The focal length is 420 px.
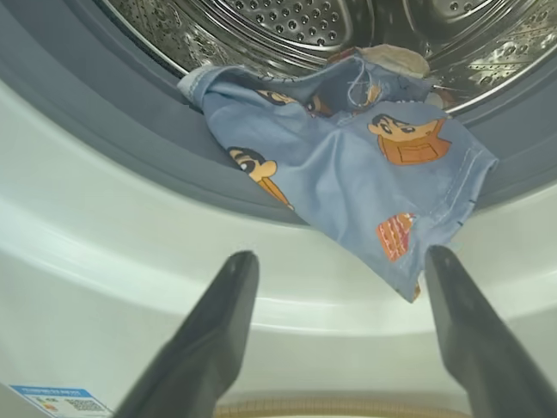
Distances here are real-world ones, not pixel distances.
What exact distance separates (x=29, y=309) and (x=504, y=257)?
274 millimetres

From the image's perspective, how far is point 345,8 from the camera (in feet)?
1.472

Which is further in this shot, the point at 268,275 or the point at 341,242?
the point at 268,275

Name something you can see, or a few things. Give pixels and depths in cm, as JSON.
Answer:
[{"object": "grey seal", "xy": [87, 108], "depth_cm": 19.8}]

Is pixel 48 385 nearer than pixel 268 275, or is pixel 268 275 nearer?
pixel 268 275

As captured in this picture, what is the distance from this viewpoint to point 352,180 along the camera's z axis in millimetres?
191

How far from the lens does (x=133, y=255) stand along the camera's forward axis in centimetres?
25.3

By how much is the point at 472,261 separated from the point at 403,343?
7.5 cm

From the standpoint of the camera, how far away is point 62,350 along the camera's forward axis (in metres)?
0.313

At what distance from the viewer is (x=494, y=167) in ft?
0.581

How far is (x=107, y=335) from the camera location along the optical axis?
0.291 meters

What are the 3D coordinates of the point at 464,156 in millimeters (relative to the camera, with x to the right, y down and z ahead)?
(86, -24, 186)

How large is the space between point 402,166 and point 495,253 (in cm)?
7.9

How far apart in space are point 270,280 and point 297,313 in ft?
0.095

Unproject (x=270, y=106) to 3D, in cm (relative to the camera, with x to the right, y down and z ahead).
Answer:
(-0.4, -5.5, 22.9)

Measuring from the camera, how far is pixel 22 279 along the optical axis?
254 mm

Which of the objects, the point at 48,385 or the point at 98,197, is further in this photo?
the point at 48,385

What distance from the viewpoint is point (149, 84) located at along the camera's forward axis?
228 mm
